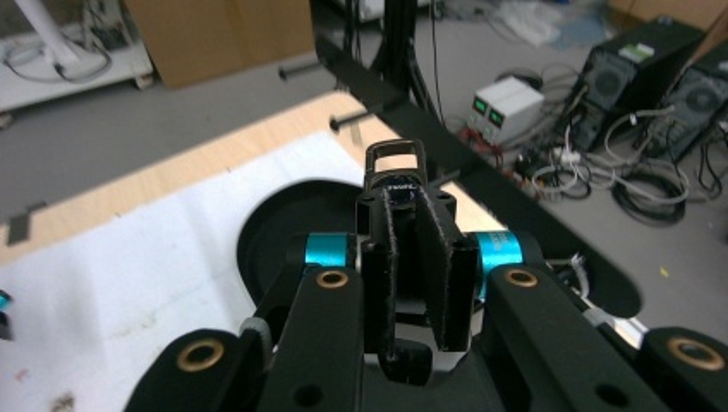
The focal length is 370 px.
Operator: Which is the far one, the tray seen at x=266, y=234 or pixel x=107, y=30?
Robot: Pixel x=107, y=30
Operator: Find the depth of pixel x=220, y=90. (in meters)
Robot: Around 1.65 m
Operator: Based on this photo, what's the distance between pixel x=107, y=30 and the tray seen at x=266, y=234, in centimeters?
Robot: Around 189 cm
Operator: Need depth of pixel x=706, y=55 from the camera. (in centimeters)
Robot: Around 115 cm
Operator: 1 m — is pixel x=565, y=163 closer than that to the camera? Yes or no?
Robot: No
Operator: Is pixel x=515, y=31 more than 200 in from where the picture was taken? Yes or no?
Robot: No
